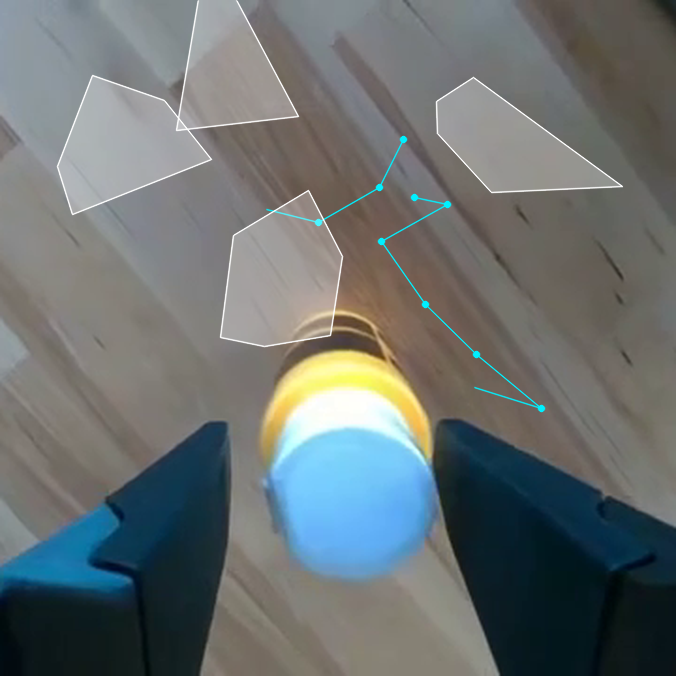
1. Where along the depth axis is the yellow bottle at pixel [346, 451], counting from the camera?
~9.1 cm
